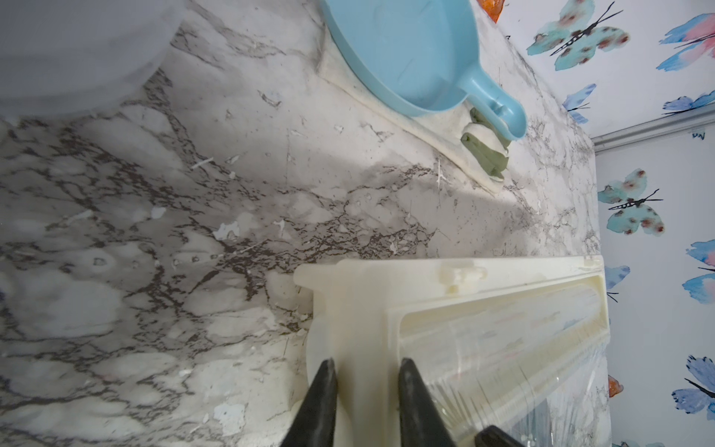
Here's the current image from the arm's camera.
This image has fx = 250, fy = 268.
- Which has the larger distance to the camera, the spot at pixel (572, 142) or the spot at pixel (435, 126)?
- the spot at pixel (572, 142)
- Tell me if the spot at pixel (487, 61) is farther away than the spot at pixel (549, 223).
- no
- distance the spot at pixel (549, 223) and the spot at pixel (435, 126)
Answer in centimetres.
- approx. 30.6 centimeters
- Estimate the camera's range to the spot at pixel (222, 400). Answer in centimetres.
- approx. 12.8 centimeters
